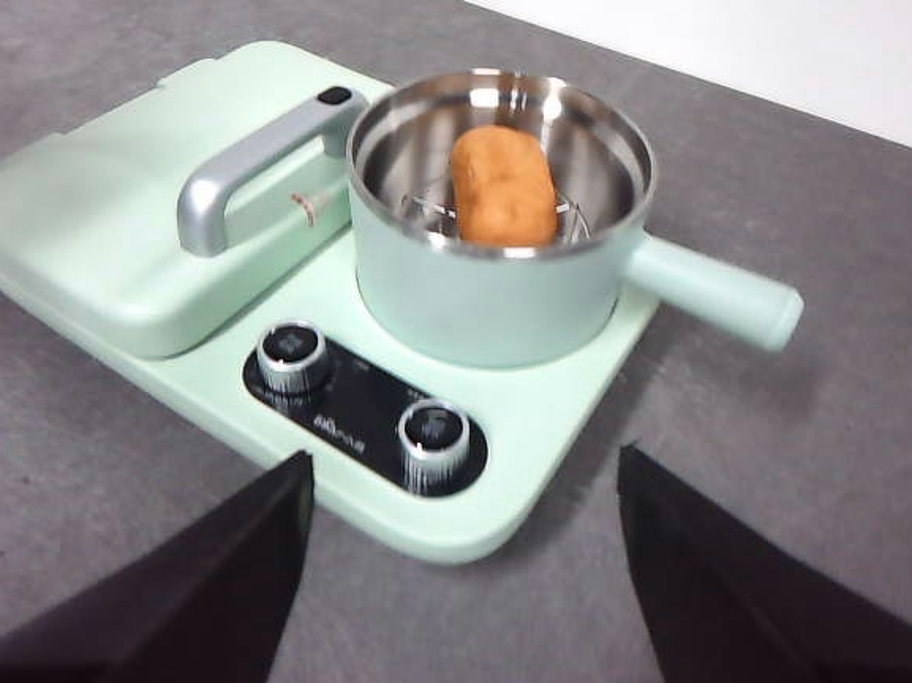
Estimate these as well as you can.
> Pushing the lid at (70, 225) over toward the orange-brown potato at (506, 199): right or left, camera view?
right
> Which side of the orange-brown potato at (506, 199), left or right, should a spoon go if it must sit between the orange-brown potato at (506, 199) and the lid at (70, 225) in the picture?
left
